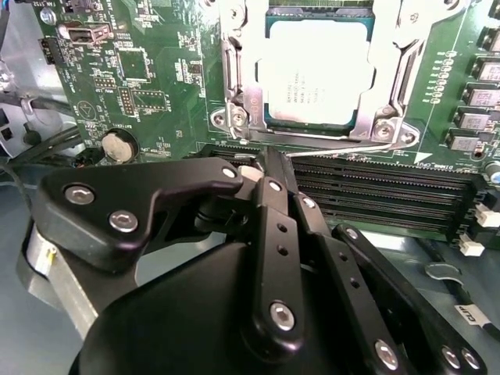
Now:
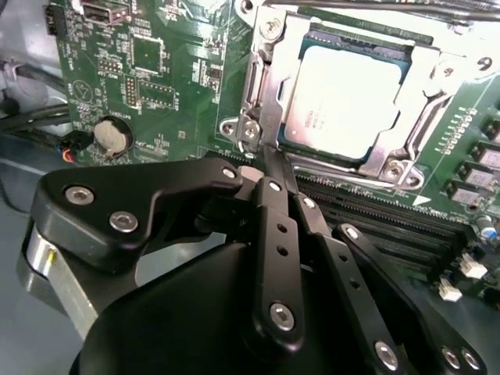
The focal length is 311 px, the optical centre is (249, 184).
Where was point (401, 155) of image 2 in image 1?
[389, 113]
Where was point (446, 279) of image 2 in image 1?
[464, 234]
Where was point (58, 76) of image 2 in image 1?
[66, 102]
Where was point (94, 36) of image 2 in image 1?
[86, 57]
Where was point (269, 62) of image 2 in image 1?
[240, 47]
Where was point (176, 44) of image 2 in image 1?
[157, 49]
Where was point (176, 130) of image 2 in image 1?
[173, 131]
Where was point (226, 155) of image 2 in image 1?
[223, 145]
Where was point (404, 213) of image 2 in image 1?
[407, 173]
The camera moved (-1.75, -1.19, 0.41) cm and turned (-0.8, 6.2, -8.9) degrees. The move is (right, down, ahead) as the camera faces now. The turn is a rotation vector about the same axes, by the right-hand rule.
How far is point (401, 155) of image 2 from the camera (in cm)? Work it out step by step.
Same point in image 1: (389, 113)
Lens distortion: small
Corrected for the turn = (389, 113) rotated by (0.8, -6.2, 8.9) degrees = (360, 131)
Shift in x = 360 - 401 = -41 px
Pixels from centre = 360 - 249 = 111 px
Depth = (focal length * move right - pixels from centre * move ahead) / shift = (311 * (-1.75) - 111 * 0.41) / (-41) = (-544.25 - 45.51) / (-41) = -589.76 / (-41) = 14.4 cm
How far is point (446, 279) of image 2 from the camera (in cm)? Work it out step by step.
Same point in image 1: (464, 234)
Lens distortion: small
Corrected for the turn = (464, 234) rotated by (0.8, -6.2, 8.9) degrees = (408, 255)
Shift in x = 408 - 446 = -38 px
Pixels from centre = 408 - 249 = 159 px
Depth = (focal length * move right - pixels from centre * move ahead) / shift = (311 * (-1.75) - 159 * 0.41) / (-38) = (-544.25 - 65.19) / (-38) = -609.44 / (-38) = 16.0 cm
